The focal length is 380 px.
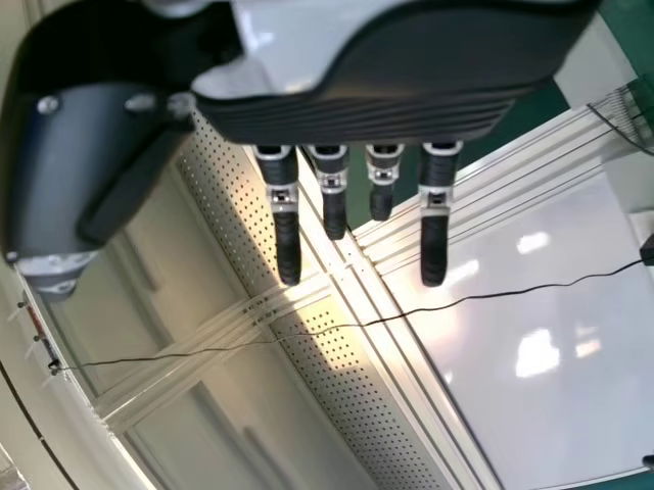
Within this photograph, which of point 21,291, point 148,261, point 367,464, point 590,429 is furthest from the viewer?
point 367,464

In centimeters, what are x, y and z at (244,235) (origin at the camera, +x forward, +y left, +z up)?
(89.1, 24.6, 2.4)

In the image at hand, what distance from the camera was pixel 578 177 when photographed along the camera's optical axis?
546 millimetres

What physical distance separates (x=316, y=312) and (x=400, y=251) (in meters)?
0.250

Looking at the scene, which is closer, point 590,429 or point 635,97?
point 635,97

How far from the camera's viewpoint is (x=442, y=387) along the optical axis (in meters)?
0.760

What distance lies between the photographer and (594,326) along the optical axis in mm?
589

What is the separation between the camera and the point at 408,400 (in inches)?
31.50

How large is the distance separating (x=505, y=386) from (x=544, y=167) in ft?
1.402

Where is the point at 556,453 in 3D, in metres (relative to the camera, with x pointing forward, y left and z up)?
(0.686, -0.445, -0.447)

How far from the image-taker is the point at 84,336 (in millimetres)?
596

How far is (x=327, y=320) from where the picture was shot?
84.5 cm

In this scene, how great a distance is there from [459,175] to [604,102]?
0.266 m

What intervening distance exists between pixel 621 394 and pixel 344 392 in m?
0.607

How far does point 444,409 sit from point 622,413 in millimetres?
373

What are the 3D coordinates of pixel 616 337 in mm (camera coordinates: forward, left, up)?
(572, -471, -162)

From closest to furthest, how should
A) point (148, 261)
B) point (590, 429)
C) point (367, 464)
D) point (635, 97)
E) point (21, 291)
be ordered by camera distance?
1. point (635, 97)
2. point (21, 291)
3. point (590, 429)
4. point (148, 261)
5. point (367, 464)

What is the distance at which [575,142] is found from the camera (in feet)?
1.744

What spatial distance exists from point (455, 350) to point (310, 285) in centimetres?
33.7

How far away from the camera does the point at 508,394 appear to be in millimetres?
704

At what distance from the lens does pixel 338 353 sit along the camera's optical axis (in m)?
0.857

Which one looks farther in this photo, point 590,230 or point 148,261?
point 148,261
